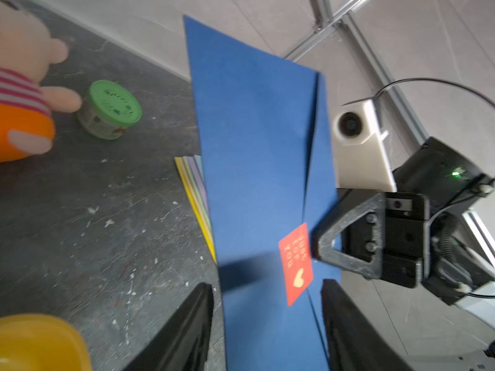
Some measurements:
Centering the tool tip on the plush doll at column 25, row 39 calls for a sideways translation of 26 cm to the left.
In the camera picture, the vertical way to aim at the envelope at column 260, row 98 is up.
Looking through the camera, the envelope at column 260, row 98 is about 11 cm away.
Moving straight along its axis, the tool tip reaches the level of the plush doll at column 25, row 39 after 19 cm.
